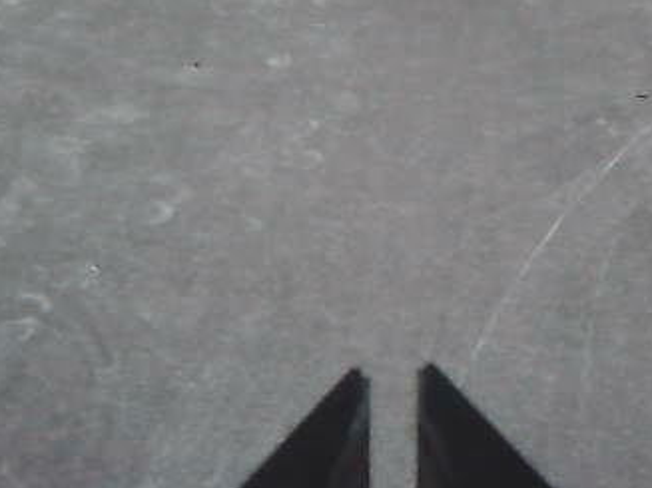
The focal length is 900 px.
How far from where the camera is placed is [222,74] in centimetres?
44.2

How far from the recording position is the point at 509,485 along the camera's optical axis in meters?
0.09

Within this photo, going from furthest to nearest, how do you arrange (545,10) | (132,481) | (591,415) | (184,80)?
(545,10)
(184,80)
(591,415)
(132,481)

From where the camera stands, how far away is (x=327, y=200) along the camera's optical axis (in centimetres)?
36.2

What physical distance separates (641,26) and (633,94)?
0.308ft

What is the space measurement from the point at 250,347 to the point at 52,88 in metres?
0.19

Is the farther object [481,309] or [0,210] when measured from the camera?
[0,210]

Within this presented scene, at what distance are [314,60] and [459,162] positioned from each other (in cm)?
11.3

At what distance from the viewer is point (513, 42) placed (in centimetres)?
49.0

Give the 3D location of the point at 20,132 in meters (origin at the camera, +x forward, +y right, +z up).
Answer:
(0.391, -0.129, 0.048)

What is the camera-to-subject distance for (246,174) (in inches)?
14.72

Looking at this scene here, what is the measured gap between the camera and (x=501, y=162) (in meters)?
0.39

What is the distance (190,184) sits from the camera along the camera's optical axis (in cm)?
36.7

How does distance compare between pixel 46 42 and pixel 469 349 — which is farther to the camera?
pixel 46 42

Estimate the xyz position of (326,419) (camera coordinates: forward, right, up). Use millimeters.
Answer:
(106, 0, -20)

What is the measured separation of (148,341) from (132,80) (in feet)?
0.58

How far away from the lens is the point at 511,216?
14.12 inches

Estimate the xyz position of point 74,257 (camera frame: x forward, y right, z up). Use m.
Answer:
(0.327, -0.088, -0.005)

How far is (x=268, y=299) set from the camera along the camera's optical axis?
31.4cm

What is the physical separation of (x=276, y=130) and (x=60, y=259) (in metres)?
0.12

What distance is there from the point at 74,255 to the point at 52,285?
0.02 metres

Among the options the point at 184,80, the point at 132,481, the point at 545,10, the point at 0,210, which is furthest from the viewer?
the point at 545,10

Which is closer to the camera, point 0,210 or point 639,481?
point 639,481
